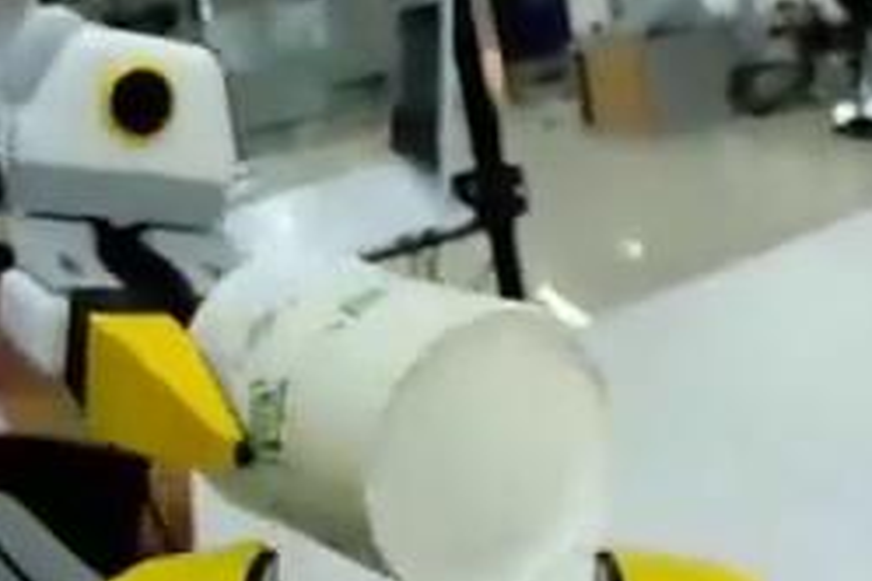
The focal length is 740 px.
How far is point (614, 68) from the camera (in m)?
5.15
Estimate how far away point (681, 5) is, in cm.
529.4
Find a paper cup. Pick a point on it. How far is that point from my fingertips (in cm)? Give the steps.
Where the fingertips would meet: at (482, 530), depth ~ 12.8 cm
Paper cup: at (425, 425), depth ~ 11.6 cm
Forward = object depth - fingertip depth = 11.6 - 12.8 = -1.2 cm
Right of the fingertips ~ -1.1 cm
Down from the fingertips ~ -2.4 cm
Total distance = sqrt(forward**2 + right**2 + down**2) = sqrt((-1.2)**2 + (-1.1)**2 + (-2.4)**2) = 2.9 cm
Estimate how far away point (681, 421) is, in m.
0.56
